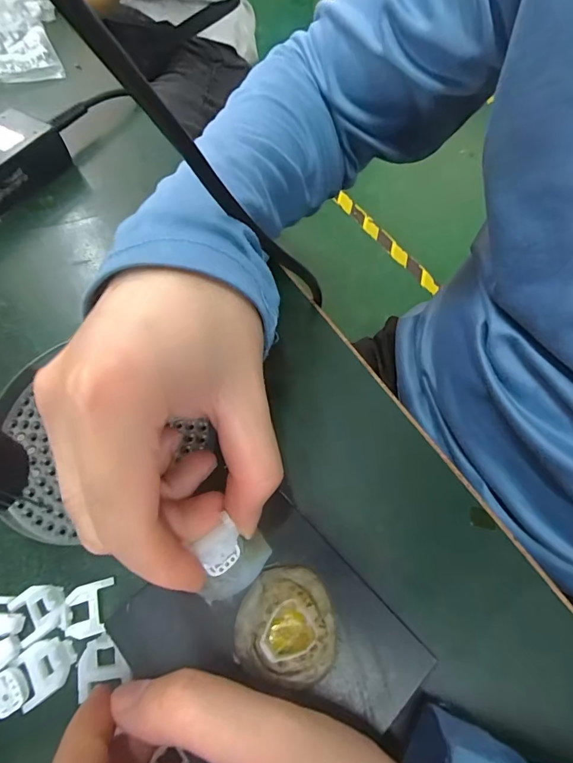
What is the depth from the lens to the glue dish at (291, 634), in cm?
16.8
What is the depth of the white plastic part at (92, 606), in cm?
19.0
